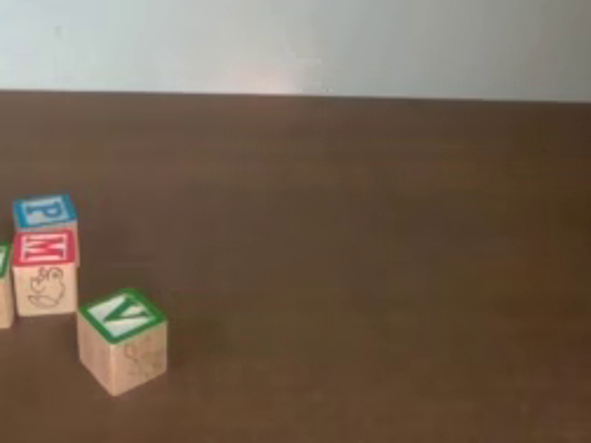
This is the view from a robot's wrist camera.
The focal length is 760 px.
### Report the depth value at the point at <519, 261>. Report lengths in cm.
~46.2cm

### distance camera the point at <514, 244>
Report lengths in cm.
~47.7cm

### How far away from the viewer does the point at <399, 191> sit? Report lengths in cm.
~51.9cm

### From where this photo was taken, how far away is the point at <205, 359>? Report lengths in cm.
~35.9cm

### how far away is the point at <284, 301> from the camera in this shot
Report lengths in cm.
~40.3cm

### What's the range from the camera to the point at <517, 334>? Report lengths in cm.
~40.4cm

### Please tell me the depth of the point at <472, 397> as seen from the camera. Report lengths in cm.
~35.9cm

